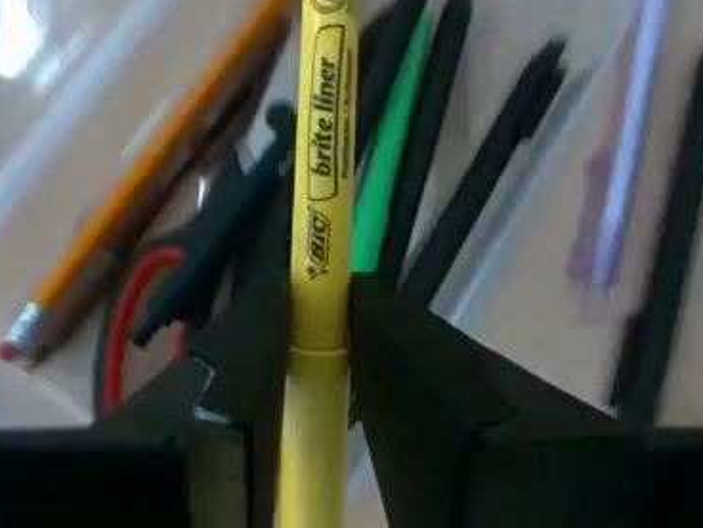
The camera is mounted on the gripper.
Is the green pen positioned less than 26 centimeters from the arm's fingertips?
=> yes
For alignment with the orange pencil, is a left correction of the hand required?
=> yes
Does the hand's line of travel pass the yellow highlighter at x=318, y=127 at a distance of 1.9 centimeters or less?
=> no
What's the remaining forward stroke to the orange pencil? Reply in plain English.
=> It's 11.5 centimeters.
